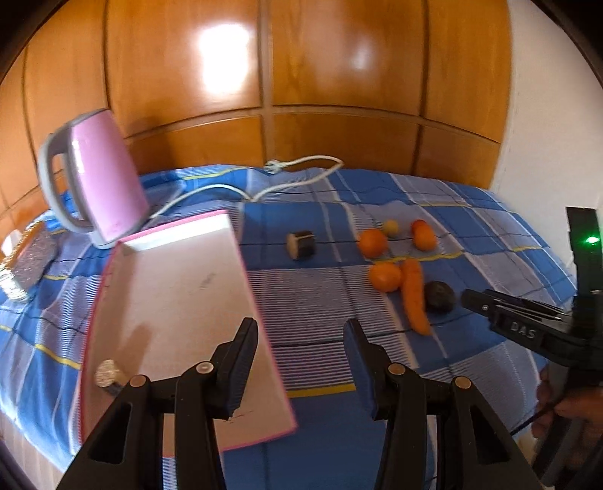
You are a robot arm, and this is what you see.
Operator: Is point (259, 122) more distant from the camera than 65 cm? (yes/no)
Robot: no
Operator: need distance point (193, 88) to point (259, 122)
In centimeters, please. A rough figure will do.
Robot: 18 cm
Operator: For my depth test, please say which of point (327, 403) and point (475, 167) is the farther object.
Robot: point (475, 167)
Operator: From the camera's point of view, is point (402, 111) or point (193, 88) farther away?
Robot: point (402, 111)
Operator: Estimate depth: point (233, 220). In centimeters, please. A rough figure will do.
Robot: 35 cm
